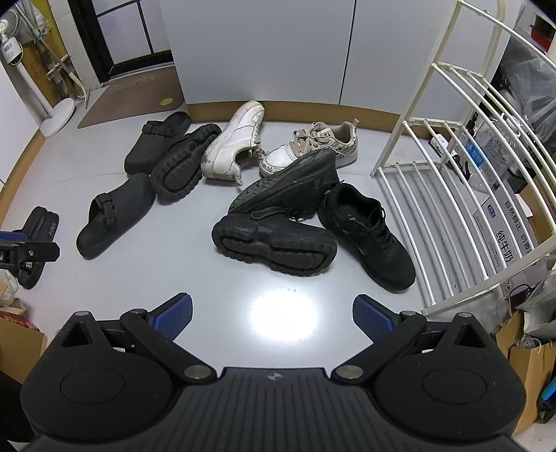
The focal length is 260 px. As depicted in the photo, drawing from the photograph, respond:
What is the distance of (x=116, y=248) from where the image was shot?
2.018 feet

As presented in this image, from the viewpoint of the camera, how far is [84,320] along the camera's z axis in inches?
2.81

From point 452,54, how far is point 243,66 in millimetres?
610

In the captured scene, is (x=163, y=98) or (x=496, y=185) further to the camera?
(x=163, y=98)

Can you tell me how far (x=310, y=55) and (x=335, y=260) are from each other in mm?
548

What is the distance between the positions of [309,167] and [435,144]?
0.544 m

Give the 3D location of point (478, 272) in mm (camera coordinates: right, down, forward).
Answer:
(577, 101, 569)

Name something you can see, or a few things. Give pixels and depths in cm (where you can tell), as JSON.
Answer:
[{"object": "black lace-up trainer", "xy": [368, 233]}, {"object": "white wire rack", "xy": [434, 209]}, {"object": "overturned chunky shoe", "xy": [275, 245], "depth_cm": 51.1}]

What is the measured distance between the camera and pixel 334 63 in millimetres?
588

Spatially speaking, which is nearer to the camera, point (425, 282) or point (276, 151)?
point (425, 282)

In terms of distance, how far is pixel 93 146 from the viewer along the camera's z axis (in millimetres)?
812

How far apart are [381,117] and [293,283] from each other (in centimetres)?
60.8

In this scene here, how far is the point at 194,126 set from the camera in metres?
0.817

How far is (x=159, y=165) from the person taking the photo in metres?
0.600

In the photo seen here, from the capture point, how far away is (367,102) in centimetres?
69.5

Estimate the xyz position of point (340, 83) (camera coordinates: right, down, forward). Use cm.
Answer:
(18.7, -44.6, 64.9)

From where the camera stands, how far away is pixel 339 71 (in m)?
0.609
